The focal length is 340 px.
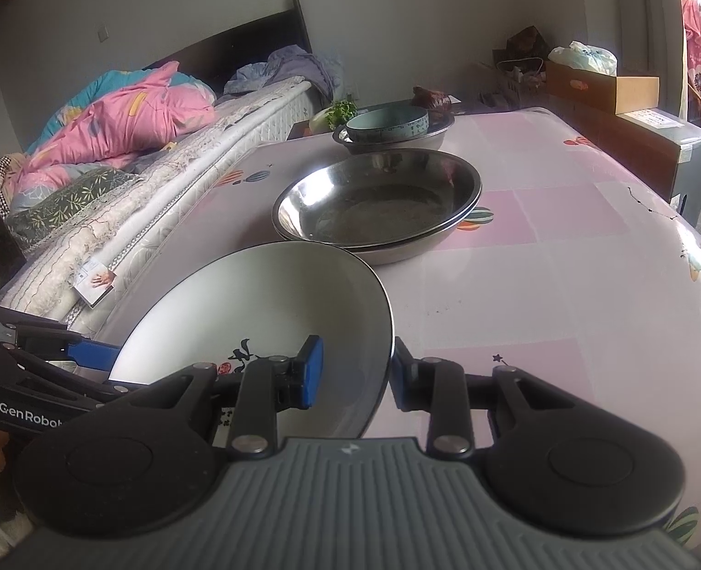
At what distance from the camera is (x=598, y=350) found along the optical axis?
0.169 metres

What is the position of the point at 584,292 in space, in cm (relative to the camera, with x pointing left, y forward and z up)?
(-16.8, 20.5, -0.8)

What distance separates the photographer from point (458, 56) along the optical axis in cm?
153.0

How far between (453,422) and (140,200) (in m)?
0.582

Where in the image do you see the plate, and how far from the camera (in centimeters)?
[263, 314], 19.8 centimeters

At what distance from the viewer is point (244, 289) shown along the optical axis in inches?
8.13

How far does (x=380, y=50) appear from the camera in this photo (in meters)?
1.575

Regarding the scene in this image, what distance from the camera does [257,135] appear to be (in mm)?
946

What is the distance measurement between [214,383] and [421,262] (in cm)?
21.4

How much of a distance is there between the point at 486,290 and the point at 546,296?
45mm

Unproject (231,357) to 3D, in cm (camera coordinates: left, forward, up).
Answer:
(6.8, 18.7, -4.3)

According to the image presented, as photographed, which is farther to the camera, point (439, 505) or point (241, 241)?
point (241, 241)

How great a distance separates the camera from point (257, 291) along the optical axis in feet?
0.669

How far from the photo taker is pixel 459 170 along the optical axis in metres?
0.310

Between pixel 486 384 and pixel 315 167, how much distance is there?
0.455 metres

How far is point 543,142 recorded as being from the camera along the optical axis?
1.327ft

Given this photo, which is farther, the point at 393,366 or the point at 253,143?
the point at 253,143

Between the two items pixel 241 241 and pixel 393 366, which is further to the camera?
pixel 241 241
